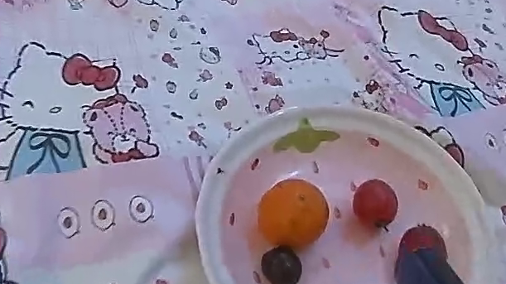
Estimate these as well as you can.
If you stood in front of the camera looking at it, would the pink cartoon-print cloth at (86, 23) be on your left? no
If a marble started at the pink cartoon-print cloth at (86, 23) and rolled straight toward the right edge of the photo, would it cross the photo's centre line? yes
